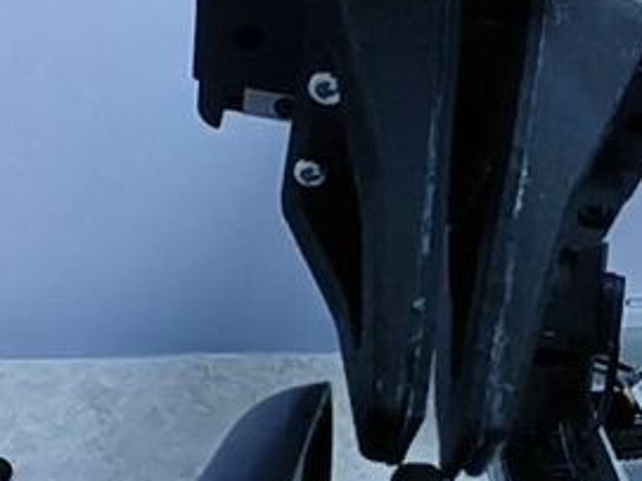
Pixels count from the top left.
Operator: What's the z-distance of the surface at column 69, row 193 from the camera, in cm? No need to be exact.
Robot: In camera coordinates, the surface at column 69, row 193 has a depth of 74 cm.
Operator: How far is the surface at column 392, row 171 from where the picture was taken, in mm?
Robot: Along the camera's viewing axis, the surface at column 392, row 171 is 112 mm out.
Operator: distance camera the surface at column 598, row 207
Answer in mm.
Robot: The distance from the camera to the surface at column 598, row 207 is 169 mm.
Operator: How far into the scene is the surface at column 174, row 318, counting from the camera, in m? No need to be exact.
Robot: Seen from the camera, the surface at column 174, row 318 lies at a depth of 0.78 m.
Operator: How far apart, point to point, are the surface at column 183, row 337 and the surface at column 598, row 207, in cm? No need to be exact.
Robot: The distance of the surface at column 183, row 337 from the surface at column 598, row 207 is about 65 cm.
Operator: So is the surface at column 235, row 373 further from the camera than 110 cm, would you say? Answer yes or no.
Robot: No.
